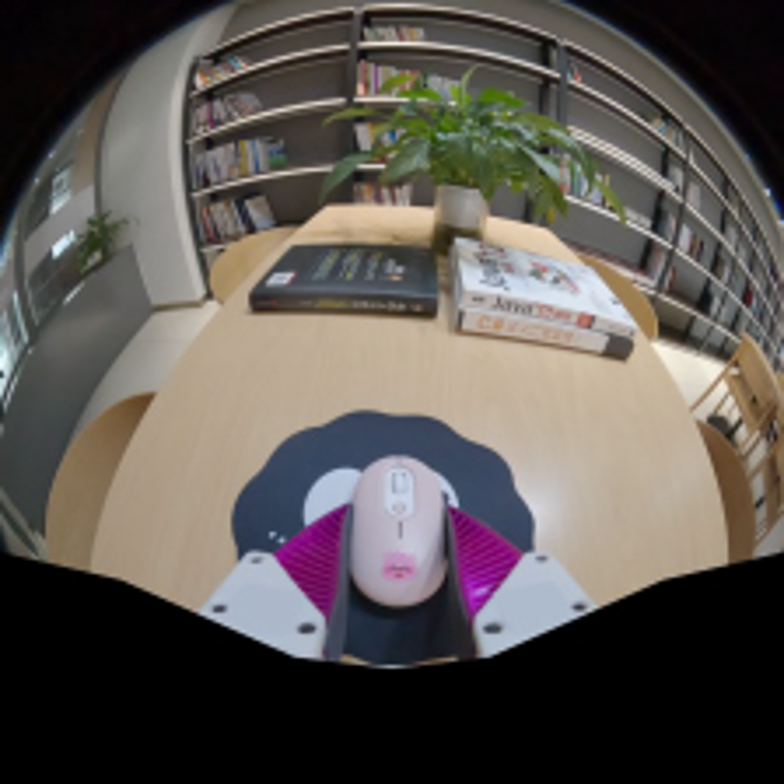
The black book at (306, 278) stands 3.1 cm high.
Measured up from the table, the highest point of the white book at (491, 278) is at 5.4 cm.
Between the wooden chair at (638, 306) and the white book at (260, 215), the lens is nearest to the wooden chair.
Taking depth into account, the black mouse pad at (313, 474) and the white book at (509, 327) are 27.0 cm apart.
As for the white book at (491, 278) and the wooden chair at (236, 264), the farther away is the wooden chair.
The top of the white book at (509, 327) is 2.4 cm above the table.
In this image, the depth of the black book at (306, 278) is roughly 38.1 cm.
